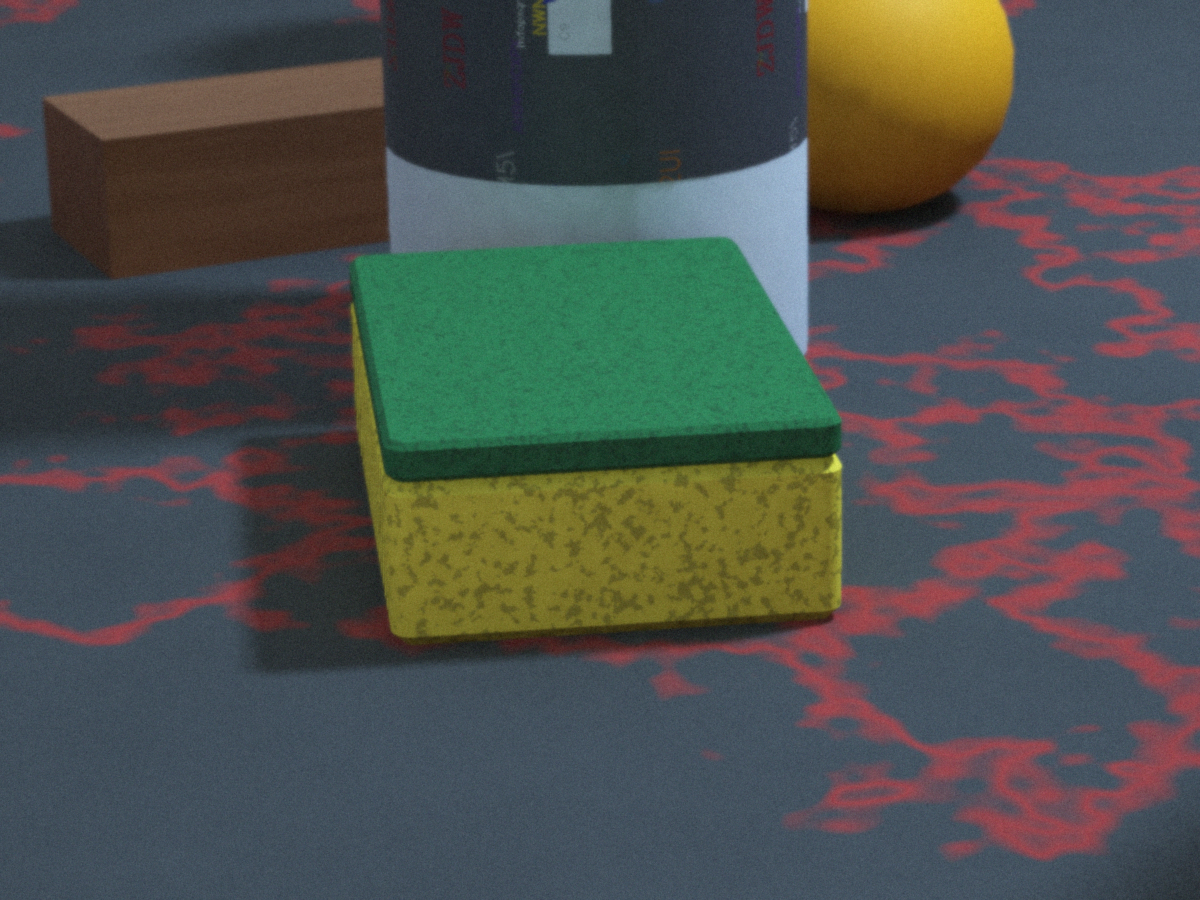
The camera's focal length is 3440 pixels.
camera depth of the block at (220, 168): 68.4 centimetres.
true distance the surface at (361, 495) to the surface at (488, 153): 6.8 centimetres.
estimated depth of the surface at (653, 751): 45.8 centimetres.
